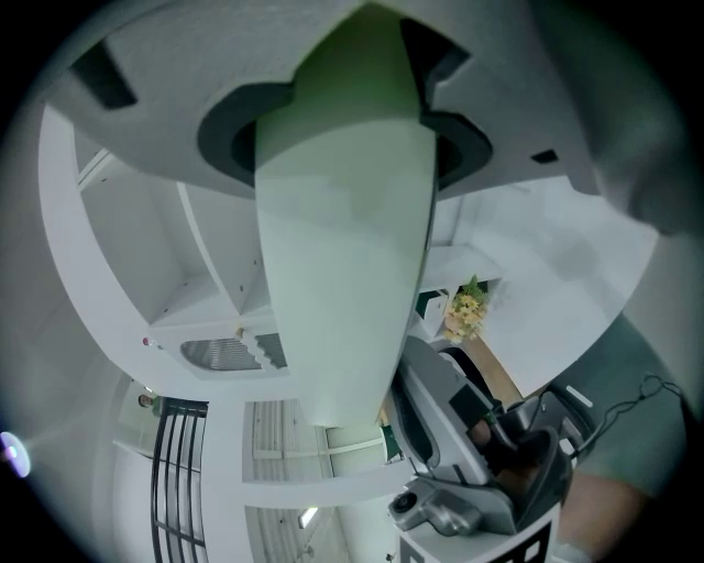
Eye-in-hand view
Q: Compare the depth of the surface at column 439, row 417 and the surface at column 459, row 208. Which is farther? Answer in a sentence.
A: For the surface at column 439, row 417 versus the surface at column 459, row 208, the deeper object is the surface at column 459, row 208.
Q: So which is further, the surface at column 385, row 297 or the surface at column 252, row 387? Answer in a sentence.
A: Of the two, the surface at column 385, row 297 and the surface at column 252, row 387, the farther is the surface at column 252, row 387.
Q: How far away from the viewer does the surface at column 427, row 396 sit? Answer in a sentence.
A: From the lens, the surface at column 427, row 396 is about 7.4 cm away.
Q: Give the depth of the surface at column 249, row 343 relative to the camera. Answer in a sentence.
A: The range from the camera to the surface at column 249, row 343 is 37.1 cm.
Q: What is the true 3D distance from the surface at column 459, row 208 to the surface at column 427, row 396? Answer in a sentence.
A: The estimated distance from the surface at column 427, row 396 to the surface at column 459, row 208 is 69.3 cm.
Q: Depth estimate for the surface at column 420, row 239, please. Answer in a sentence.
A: The distance between the lens and the surface at column 420, row 239 is 6.1 cm.
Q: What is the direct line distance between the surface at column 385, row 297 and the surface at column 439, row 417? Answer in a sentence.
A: As the crow flies, the surface at column 385, row 297 to the surface at column 439, row 417 is 6.9 cm.
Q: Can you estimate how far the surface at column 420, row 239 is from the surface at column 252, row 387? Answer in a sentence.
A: The surface at column 252, row 387 and the surface at column 420, row 239 are 148.7 cm apart.
